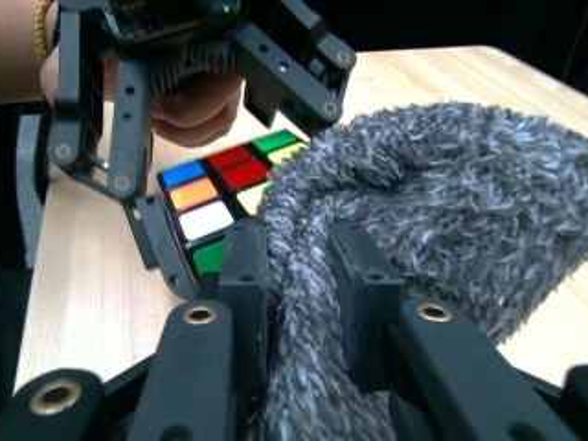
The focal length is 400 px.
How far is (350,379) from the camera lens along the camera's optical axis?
0.076 meters

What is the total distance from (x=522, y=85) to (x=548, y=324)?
382mm

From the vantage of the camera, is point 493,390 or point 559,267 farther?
point 559,267

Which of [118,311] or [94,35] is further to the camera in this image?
[118,311]

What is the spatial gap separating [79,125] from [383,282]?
0.114 m

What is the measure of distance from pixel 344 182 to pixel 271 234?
2.3cm

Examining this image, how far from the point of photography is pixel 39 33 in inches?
8.86

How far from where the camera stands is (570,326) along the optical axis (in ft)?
0.833

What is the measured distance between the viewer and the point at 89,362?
198 mm

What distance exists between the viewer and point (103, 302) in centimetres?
22.6

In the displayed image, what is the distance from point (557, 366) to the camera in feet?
0.762

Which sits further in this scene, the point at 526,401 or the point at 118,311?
the point at 118,311

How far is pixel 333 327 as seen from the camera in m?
0.080

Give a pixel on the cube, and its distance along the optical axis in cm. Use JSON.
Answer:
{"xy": [210, 195], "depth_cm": 13.4}

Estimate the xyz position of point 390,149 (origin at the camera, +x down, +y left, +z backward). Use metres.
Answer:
(-0.017, -0.023, -0.099)

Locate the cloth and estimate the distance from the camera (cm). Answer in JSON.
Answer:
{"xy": [438, 193], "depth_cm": 9.1}

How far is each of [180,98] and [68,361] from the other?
146 mm

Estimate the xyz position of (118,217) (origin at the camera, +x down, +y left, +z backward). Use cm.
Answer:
(-0.2, 12.6, -27.7)

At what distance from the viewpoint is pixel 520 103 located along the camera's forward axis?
48.2 cm
